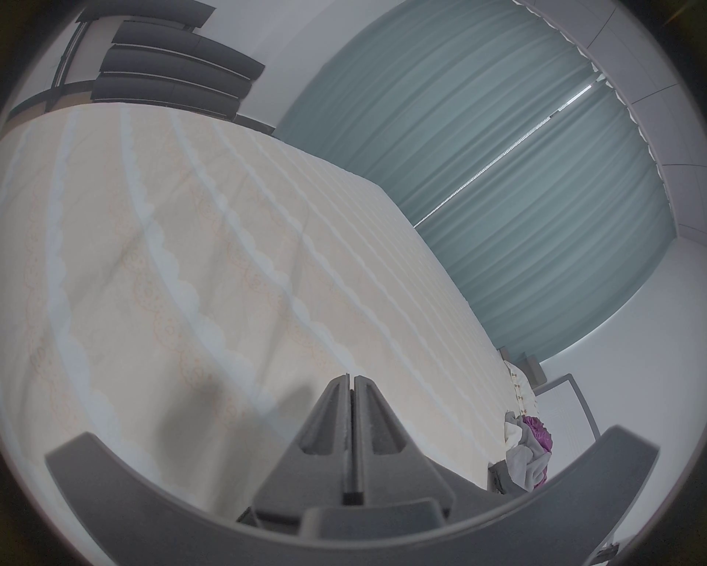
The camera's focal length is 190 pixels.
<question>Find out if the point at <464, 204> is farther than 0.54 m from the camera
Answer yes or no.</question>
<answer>yes</answer>
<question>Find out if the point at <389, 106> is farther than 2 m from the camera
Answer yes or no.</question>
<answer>no</answer>
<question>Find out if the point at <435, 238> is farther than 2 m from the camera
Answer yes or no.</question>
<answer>no</answer>
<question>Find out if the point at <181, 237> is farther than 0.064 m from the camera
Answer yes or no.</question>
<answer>yes</answer>
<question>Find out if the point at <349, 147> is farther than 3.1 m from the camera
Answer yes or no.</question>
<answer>no</answer>
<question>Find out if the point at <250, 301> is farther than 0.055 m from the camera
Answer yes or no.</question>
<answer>yes</answer>
